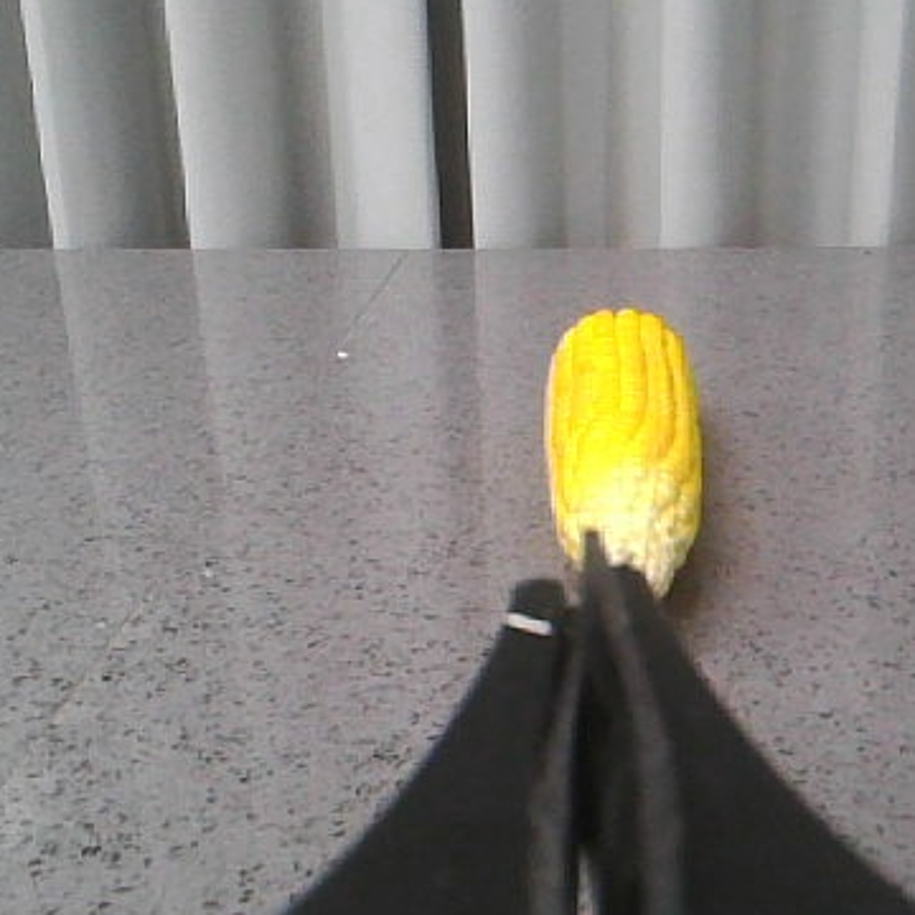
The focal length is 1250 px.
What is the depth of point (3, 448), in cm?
47.2
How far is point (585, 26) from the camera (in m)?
0.73
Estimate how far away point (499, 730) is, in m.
0.09
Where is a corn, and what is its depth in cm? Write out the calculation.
Pixel: (621, 435)
Edge pixels: (545, 452), (702, 452)
Size in the image = 702 - 545 = 157 px
Physical size: about 4.6 cm
Depth = focal length * physical size / size in the image = 1250 * 4.6 / 157 = 36.6 cm
